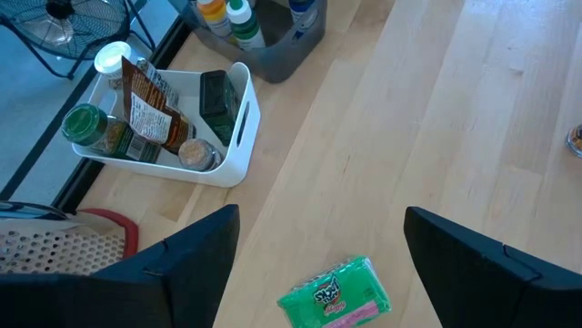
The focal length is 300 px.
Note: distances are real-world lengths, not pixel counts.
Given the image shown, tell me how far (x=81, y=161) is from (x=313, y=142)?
31.5cm

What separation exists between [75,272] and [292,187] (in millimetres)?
250

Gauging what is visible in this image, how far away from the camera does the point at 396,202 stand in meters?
0.341

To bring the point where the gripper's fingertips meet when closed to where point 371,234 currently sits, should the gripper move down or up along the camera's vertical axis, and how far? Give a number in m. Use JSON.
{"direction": "down", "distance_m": 0.058}

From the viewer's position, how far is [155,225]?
373 mm

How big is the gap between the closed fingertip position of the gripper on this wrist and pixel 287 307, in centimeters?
12.6

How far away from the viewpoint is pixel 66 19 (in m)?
1.381

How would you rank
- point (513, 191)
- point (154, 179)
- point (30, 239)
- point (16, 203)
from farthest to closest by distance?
1. point (154, 179)
2. point (513, 191)
3. point (16, 203)
4. point (30, 239)

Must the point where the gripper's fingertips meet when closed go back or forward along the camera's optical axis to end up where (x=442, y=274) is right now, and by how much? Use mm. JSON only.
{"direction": "back", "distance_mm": 27}

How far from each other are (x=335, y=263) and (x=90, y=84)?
1.754 m

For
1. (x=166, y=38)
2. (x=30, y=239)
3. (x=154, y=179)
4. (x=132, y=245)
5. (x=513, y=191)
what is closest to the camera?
(x=30, y=239)

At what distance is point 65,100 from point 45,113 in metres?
0.122

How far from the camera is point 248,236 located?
352mm

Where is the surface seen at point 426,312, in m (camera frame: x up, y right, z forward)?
(-0.150, 0.136, 0.299)

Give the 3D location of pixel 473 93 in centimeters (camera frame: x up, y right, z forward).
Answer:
(9.4, 22.9, 37.2)

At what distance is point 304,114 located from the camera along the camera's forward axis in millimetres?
397

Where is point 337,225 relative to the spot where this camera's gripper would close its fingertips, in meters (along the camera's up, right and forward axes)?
(-0.049, 0.041, 0.232)

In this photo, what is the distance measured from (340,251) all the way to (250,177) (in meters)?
0.143

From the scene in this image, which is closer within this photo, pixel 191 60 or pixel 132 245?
pixel 132 245

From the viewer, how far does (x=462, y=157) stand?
13.67 inches

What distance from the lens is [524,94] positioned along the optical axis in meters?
0.362

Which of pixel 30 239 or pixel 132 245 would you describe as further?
pixel 132 245

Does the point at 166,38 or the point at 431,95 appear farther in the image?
the point at 166,38

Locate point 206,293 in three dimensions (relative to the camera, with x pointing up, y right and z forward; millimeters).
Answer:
(-34, -23, 79)

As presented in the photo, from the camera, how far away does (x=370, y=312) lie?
20.3cm

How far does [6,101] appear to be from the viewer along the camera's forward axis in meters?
1.614

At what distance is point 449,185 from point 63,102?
6.177 feet
